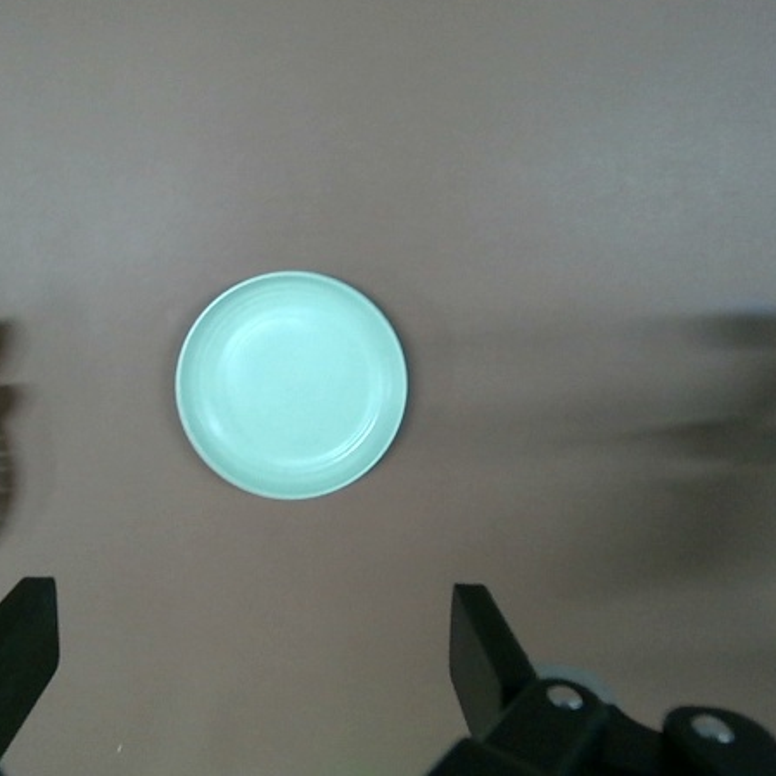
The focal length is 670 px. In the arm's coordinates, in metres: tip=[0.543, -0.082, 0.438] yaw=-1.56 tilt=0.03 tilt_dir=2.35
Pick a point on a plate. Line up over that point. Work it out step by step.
Plate: pixel (289, 365)
Going straight down, the gripper lands at: (297, 384)
Offset right in the picture ~ -0.006 m
Offset up in the picture ~ 0.018 m
Picture right, in the arm's axes = (cos(yaw), sin(yaw)) = (cos(-1.56), sin(-1.56)) = (0.011, -1.000)
Picture up, in the arm's axes = (-sin(yaw), cos(yaw)) = (1.000, 0.011)
Move = offset right * picture right + offset up * picture up = -0.006 * (0.011, -1.000) + 0.018 * (1.000, 0.011) = (0.018, 0.006) m
Target = tip + move = (0.543, -0.082) + (0.018, 0.006) = (0.561, -0.076) m
Length of the move = sqrt(0.018**2 + 0.006**2) = 0.019 m
Lined up already (within 0.02 m)? 0.019 < 0.02, so yes
